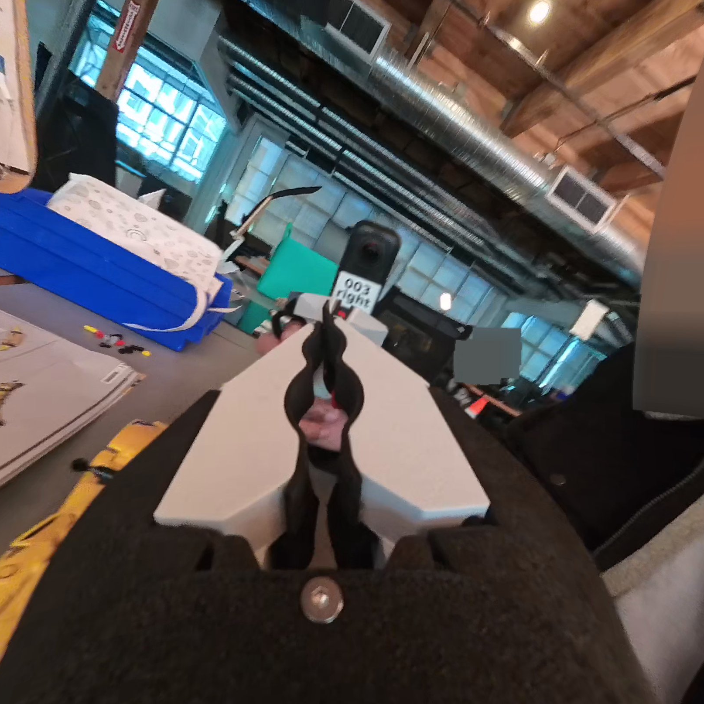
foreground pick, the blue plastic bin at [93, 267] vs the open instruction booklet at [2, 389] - the open instruction booklet
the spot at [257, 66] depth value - 4.75 m
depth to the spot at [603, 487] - 0.32 m
